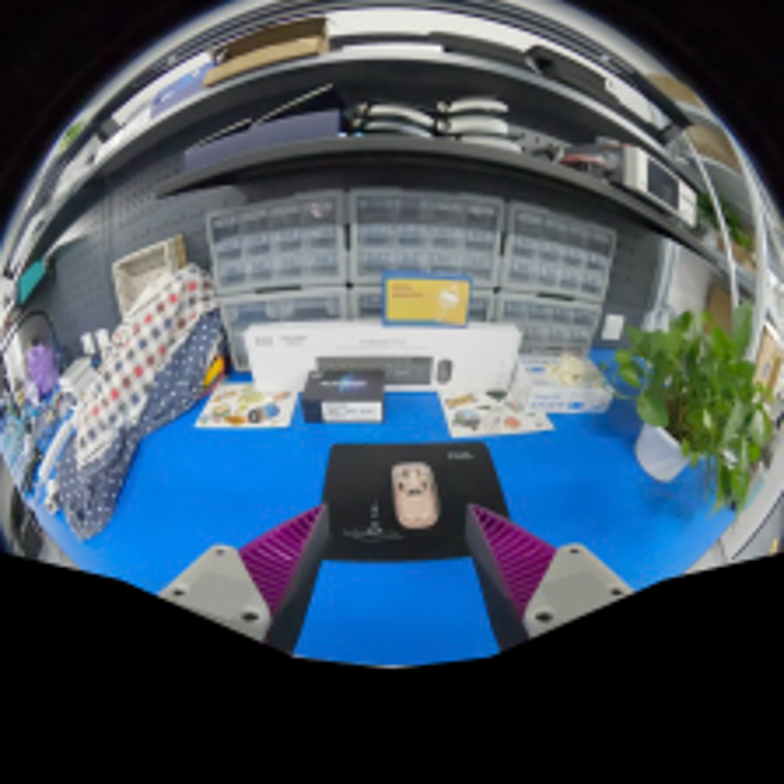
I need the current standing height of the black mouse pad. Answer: 2.3 centimetres
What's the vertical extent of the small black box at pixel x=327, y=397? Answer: 5.8 centimetres
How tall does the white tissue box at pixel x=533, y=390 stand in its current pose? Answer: 7.1 centimetres
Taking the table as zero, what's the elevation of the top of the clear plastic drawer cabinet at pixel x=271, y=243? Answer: 37.4 centimetres
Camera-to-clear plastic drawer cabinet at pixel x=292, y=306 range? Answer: 58.1 centimetres
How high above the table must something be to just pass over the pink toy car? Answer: 2.3 centimetres
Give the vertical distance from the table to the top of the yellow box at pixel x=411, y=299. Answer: 23.3 centimetres
